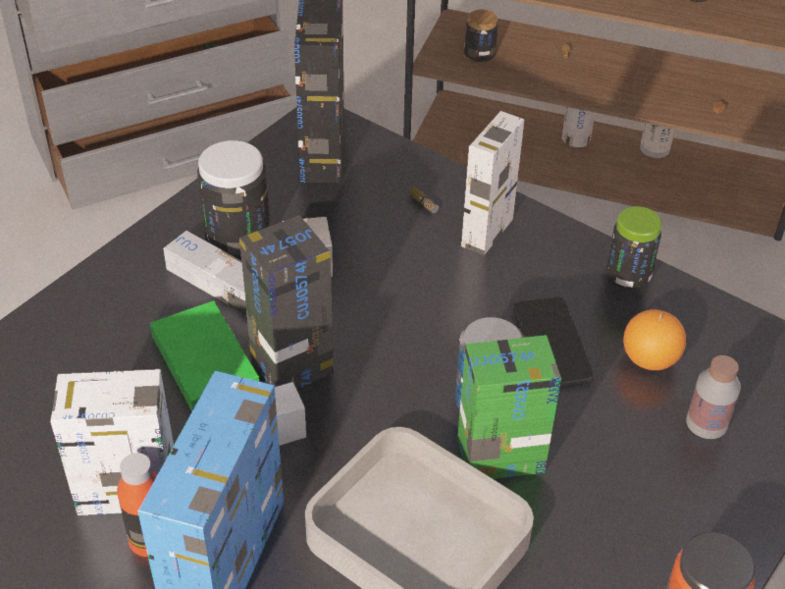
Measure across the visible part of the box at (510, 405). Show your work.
Actual size ≈ 10.2 cm
Edges: (461, 401), (554, 410)
Size in the image = √((554 - 461)² + (410 - 401)²) = 93 px
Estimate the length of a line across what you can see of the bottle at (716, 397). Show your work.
Actual size ≈ 4.6 cm
Edges: (695, 390), (735, 403)
Size in the image = √((735 - 695)² + (403 - 390)²) = 42 px
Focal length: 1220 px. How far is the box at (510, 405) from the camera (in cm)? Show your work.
Depth = focal length × actual size / size in the image = 1220 × 10.2 / 93 = 133.8 cm
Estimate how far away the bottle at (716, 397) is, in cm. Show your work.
Depth = focal length × actual size / size in the image = 1220 × 4.6 / 42 = 133.6 cm
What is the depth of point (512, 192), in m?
1.637
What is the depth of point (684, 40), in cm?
314.2
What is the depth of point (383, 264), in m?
1.616
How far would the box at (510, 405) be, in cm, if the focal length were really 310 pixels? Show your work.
Depth = focal length × actual size / size in the image = 310 × 10.2 / 93 = 34.0 cm
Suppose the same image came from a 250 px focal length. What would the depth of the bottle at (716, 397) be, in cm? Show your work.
Depth = focal length × actual size / size in the image = 250 × 4.6 / 42 = 27.4 cm
